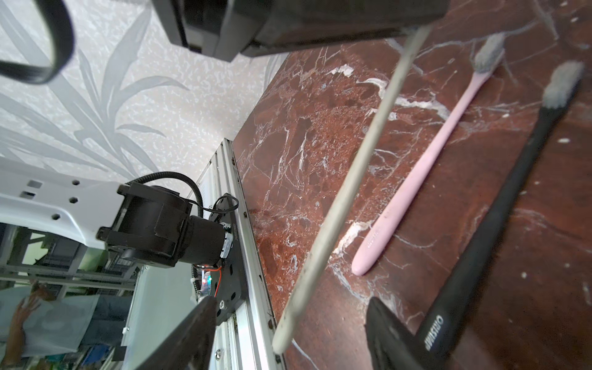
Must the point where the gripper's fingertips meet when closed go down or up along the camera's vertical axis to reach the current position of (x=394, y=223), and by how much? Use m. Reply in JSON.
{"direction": "up", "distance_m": 0.025}

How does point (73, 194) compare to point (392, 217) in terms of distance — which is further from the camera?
point (73, 194)

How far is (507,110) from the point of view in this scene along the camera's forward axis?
13.5cm

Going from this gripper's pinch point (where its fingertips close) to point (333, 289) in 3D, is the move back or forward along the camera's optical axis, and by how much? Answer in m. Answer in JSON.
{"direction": "forward", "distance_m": 0.083}

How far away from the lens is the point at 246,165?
400 mm

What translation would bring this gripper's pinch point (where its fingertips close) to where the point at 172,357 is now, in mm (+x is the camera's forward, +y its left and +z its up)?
(-37, 33, 6)

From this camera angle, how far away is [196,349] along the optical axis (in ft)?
0.224

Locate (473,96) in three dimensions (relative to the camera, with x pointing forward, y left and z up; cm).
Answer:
(15.0, -13.3, 6.0)

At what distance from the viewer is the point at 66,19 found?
0.085 metres

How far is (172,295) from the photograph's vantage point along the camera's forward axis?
0.423 m

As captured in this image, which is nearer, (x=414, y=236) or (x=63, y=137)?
(x=414, y=236)

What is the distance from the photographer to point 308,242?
21.7 centimetres

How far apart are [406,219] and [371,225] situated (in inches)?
1.08

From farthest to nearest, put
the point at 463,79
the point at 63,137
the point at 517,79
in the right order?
1. the point at 63,137
2. the point at 463,79
3. the point at 517,79

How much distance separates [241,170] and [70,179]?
23.8 centimetres

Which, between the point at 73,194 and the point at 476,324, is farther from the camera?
the point at 73,194

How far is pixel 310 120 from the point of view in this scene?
0.296m

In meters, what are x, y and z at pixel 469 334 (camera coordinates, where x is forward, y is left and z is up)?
(0.111, -0.097, -0.074)

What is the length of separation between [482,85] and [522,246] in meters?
0.107

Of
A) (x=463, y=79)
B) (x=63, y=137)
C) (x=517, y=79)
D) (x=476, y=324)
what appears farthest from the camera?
(x=63, y=137)

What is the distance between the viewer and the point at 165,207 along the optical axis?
241mm

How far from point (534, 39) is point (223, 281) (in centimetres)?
36.4

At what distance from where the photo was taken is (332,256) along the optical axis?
0.191 meters

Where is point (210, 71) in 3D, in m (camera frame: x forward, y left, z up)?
(0.478, 0.181, 0.245)

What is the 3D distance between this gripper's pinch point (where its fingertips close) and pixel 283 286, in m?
0.135

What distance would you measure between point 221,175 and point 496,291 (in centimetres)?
46.4
